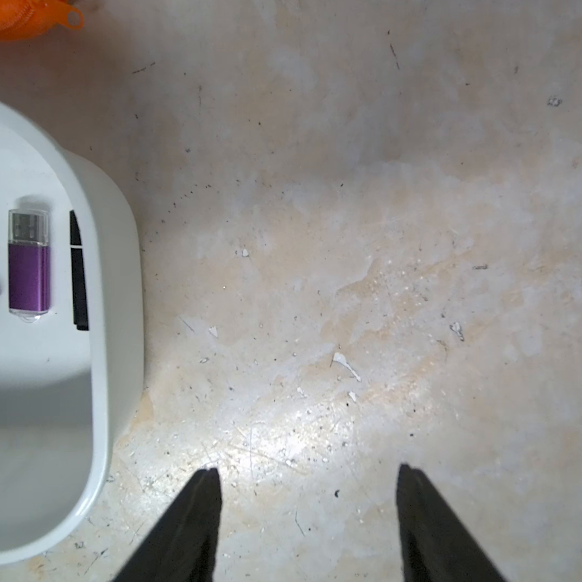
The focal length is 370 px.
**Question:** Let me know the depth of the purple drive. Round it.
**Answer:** 18 centimetres

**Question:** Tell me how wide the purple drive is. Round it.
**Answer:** 2 centimetres

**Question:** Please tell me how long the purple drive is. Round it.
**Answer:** 5 centimetres

